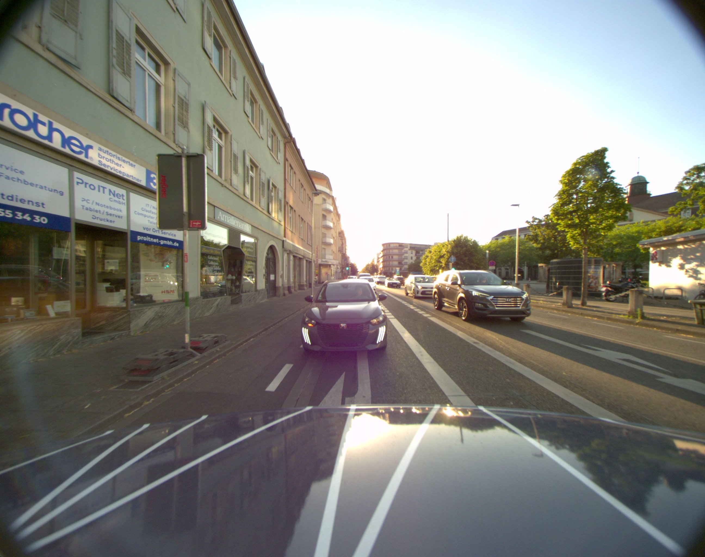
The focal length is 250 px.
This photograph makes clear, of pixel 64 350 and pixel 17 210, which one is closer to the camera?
pixel 17 210

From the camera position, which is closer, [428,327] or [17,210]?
[17,210]

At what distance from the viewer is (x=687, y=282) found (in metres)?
14.7

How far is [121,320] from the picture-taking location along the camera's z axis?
5.37 meters

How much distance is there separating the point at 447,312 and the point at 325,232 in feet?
129

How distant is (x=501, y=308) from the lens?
7.22 m

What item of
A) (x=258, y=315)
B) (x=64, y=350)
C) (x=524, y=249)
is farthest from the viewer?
(x=524, y=249)

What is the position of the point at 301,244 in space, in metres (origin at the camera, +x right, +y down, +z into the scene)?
(-4.75, -3.29, 22.49)

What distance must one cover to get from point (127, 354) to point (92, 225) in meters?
2.56

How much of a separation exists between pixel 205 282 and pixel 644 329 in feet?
47.3

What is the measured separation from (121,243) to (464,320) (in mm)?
9016

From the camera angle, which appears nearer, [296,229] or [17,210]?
[17,210]

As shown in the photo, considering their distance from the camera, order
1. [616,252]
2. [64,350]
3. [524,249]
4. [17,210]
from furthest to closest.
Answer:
[524,249] → [616,252] → [64,350] → [17,210]

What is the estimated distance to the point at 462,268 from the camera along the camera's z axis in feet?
109

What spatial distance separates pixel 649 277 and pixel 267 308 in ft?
84.2

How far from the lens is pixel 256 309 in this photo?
36.5ft

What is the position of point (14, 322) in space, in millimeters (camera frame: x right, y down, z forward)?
(-5576, 675, 4063)

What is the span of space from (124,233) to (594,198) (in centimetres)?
1662

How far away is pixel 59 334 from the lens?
4182 millimetres

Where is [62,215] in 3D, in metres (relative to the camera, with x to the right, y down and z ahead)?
(-5.02, -1.13, 4.28)

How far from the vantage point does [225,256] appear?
36.0 feet

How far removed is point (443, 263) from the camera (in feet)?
123

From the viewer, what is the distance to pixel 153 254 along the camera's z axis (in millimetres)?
6865
